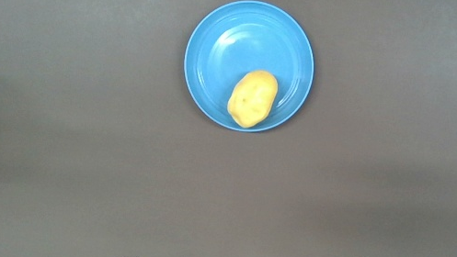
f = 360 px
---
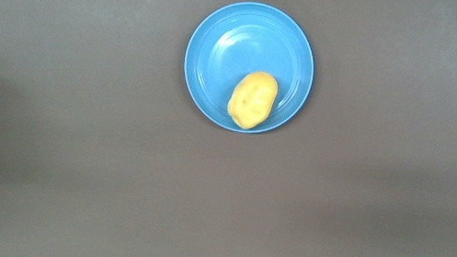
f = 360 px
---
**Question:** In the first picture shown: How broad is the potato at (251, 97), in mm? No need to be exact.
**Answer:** ~64 mm

